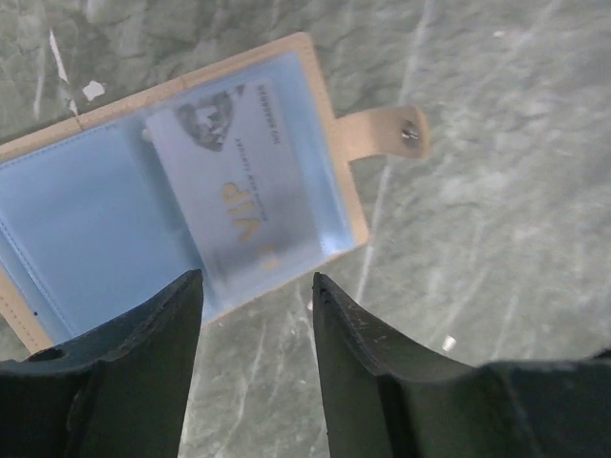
<question>Now find how far the surface at (307, 91) is from the surface at (474, 236). Use mm. A rough figure will do. Answer in JSON.</question>
<answer>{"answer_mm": 139}</answer>
<question>Is the gap between the camera and the surface at (307, 91) smaller than 250 millimetres? Answer in JSON.</question>
<answer>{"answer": true}</answer>
<question>Need depth of the surface at (210, 343) from the camera. Use mm. A rough figure will do. Answer in JSON.</question>
<answer>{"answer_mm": 198}</answer>
<question>how far is the surface at (210, 343) from the surface at (308, 239) in real life
Use mm. A rough figure will do. Answer in JSON.</question>
<answer>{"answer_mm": 70}</answer>
<question>Estimate the distance from the camera to the surface at (370, 65). Use mm. A rough figure will do. Answer in JSON.</question>
<answer>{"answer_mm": 197}</answer>
<question>Tell me the distance from the camera to the surface at (374, 426). Use mm. A rough figure will do. Answer in JSON.</question>
<answer>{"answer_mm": 61}</answer>
